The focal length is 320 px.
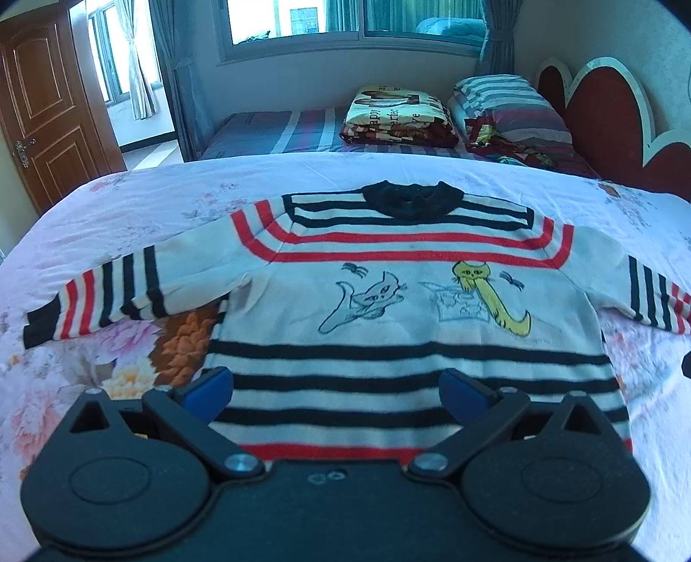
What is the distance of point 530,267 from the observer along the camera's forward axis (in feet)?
1.214

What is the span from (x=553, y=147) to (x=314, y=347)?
1.515m

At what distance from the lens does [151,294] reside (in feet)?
1.119

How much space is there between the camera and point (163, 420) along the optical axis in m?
0.072

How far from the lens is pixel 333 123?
154.0 centimetres

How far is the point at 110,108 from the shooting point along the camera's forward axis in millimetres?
2826

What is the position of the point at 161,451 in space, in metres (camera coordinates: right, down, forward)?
(-0.039, 0.035, 0.058)

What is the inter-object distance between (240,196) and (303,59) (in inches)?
63.80

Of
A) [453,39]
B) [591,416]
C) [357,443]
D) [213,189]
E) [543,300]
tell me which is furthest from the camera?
[453,39]

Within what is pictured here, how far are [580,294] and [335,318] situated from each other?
12.45 inches

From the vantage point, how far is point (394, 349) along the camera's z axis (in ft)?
0.999

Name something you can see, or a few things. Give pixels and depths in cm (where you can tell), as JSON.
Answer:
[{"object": "red headboard", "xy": [605, 108]}, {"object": "striped sweater", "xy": [389, 303], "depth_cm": 34.5}, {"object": "bed", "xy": [143, 190], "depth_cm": 58.6}]

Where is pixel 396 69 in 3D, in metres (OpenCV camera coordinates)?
(0.357, -1.361, 1.592)

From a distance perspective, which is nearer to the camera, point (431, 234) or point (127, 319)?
point (127, 319)

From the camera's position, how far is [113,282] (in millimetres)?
378

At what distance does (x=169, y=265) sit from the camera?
40.1cm

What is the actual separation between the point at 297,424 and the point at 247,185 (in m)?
0.452

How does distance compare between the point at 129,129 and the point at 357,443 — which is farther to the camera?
the point at 129,129
